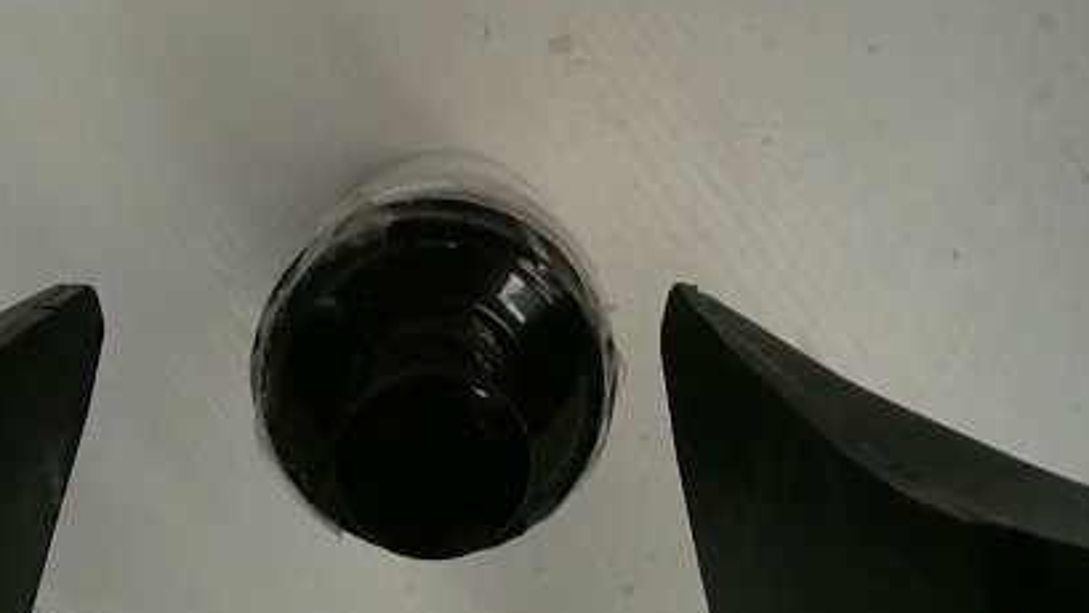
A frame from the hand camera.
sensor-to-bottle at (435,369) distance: 13 cm
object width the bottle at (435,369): 6 cm
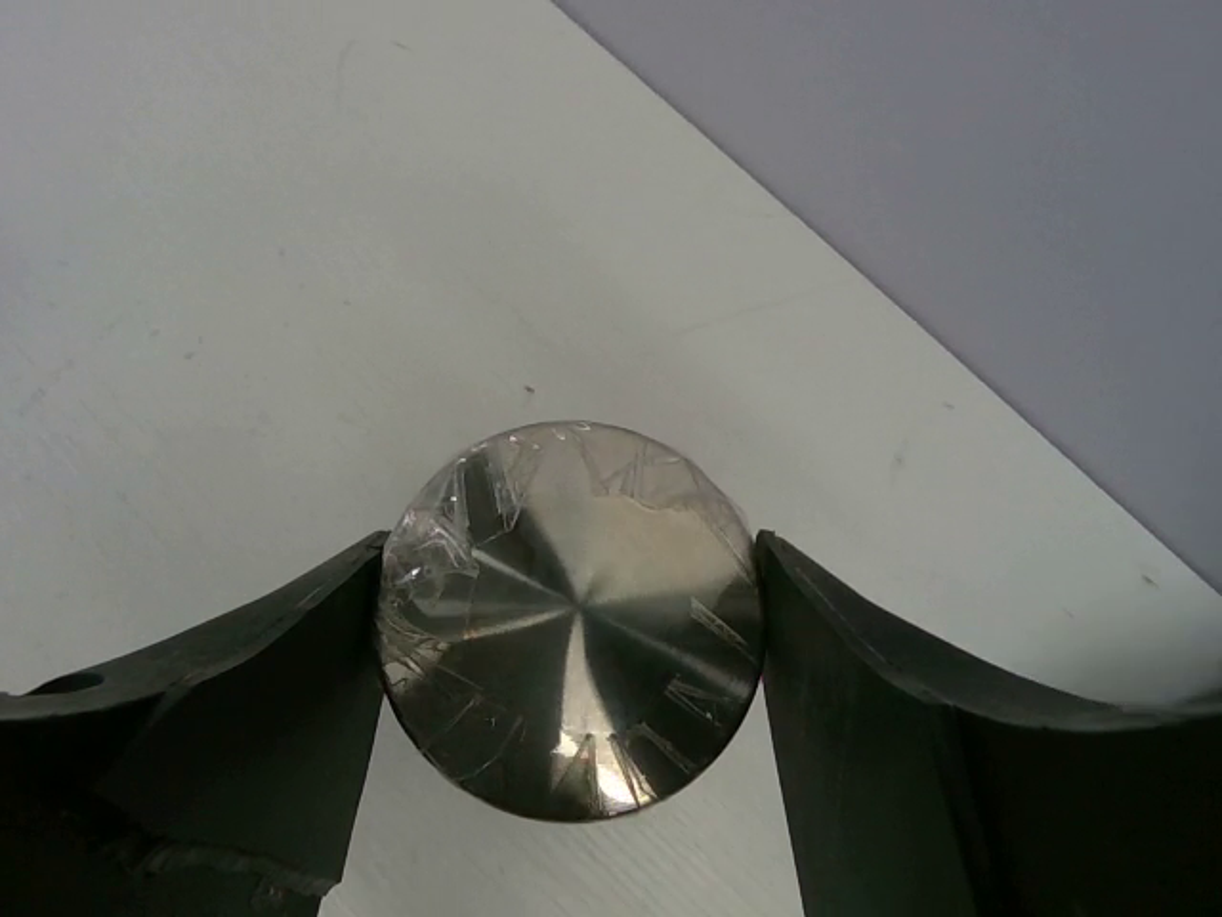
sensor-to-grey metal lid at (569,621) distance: 12 cm
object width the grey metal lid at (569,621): 7 cm
